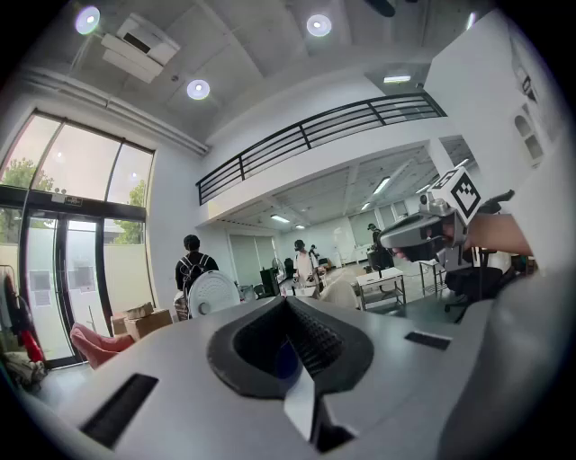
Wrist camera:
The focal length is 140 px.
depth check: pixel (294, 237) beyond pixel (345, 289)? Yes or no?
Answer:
Yes
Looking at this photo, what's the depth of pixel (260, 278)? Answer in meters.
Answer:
Approximately 5.04 meters
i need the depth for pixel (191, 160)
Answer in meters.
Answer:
Approximately 3.36 meters
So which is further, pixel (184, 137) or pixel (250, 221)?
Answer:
Pixel (250, 221)
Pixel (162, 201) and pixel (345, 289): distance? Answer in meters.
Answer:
Approximately 3.78 meters
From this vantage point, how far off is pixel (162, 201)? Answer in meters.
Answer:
Approximately 2.44 meters
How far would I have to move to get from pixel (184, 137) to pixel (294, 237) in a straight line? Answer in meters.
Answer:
Approximately 5.72 meters
